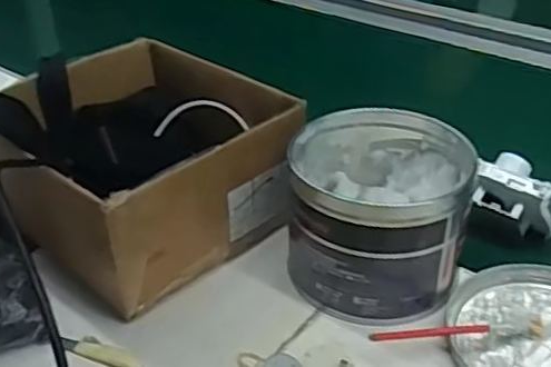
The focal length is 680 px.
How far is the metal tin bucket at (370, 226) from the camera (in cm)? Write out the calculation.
Edges: (381, 107), (381, 324)
Real size ≈ 16.0 cm
Size in pixels = 324 - 107 = 217 px
Distance = focal length * real size / size in pixels = 680 * 16.0 / 217 = 50.1 cm
